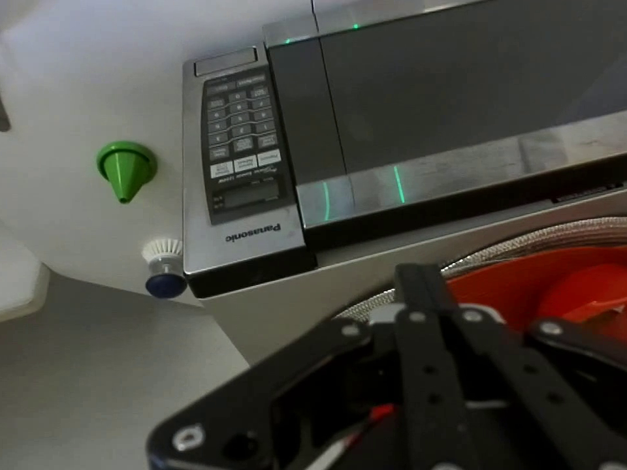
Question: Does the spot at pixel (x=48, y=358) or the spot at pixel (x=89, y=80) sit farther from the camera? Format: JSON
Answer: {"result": "spot at pixel (x=48, y=358)"}

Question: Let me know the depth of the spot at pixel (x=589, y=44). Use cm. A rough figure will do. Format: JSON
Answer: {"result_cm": 41}

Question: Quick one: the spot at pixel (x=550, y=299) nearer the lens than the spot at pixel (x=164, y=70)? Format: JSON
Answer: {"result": true}

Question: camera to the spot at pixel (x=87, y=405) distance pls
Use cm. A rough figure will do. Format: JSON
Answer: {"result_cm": 87}

